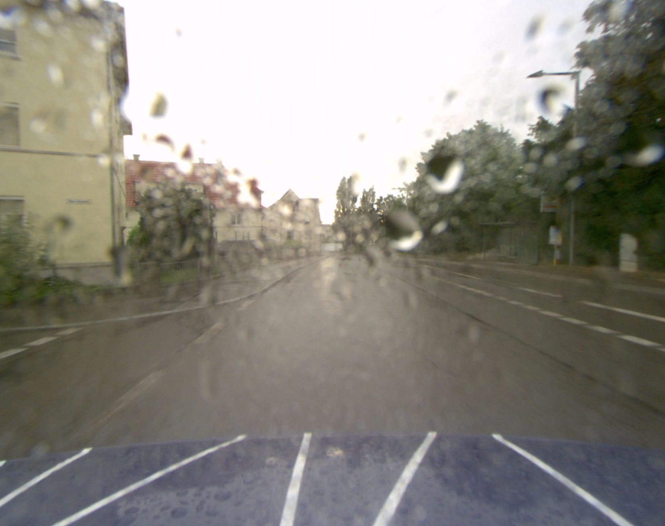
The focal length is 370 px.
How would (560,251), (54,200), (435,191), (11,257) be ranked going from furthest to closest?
1. (435,191)
2. (560,251)
3. (54,200)
4. (11,257)

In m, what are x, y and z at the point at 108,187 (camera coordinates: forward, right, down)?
(12.54, -8.04, -2.68)

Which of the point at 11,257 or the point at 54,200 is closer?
the point at 11,257

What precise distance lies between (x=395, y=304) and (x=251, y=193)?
33.3 meters

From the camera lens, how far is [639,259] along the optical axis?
13240 mm

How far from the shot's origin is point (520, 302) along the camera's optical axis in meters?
9.97

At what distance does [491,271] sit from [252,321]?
1572 cm

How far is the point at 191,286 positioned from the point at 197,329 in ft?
19.9

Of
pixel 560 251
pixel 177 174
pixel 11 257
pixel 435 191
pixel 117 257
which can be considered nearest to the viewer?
pixel 11 257

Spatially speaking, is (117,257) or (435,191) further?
(435,191)

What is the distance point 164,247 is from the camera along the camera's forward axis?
57.1ft

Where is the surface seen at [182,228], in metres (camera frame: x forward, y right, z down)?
(17.31, -7.33, -1.68)

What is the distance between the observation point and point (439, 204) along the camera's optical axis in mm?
30876

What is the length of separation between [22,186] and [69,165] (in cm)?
144

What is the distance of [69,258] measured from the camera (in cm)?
1129

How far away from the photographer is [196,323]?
7902 millimetres

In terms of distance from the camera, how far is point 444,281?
15.6m

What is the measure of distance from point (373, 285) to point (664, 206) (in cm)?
925

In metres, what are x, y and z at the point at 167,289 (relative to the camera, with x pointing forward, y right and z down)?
(11.99, -5.58, 0.89)

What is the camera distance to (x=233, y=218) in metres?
37.6

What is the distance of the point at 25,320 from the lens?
25.0 ft

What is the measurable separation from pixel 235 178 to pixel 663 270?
36156 millimetres

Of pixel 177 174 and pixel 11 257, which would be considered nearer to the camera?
pixel 11 257
